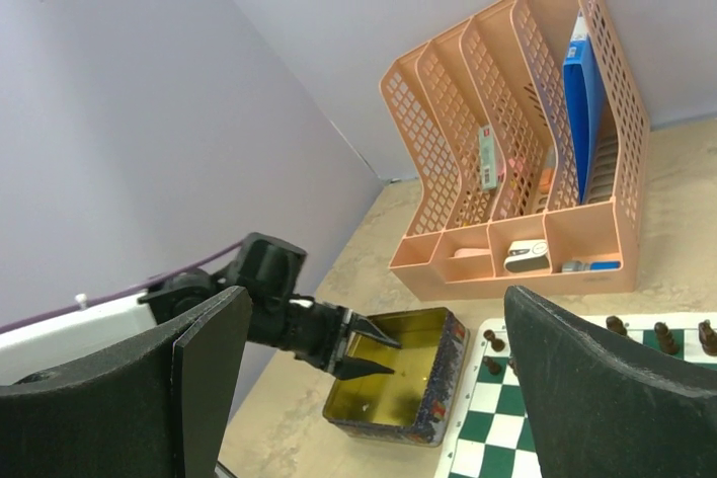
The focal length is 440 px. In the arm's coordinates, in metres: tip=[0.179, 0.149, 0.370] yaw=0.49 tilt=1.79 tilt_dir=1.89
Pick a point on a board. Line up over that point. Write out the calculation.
Board: at (487, 446)
Where the gripper would land: below the picture
Gap right in the picture: about -0.116 m
Gap up in the picture: about 0.154 m
Picture right, in the arm's axes = (cos(yaw), sin(yaw)) = (cos(0.49), sin(0.49)) = (0.882, 0.471)
Picture up, in the arm's axes = (-sin(yaw), cos(yaw)) = (-0.471, 0.882)
Move = gap right * picture right + gap up * picture up = -0.116 * (0.882, 0.471) + 0.154 * (-0.471, 0.882) = (-0.175, 0.081) m
Target = tip + move = (0.179, 0.149) + (-0.175, 0.081) = (0.004, 0.230) m
Length of the move = sqrt((-0.175)^2 + 0.081^2) = 0.193 m
Lined up to begin with (within 0.02 m)? 0.193 >= 0.02, so no
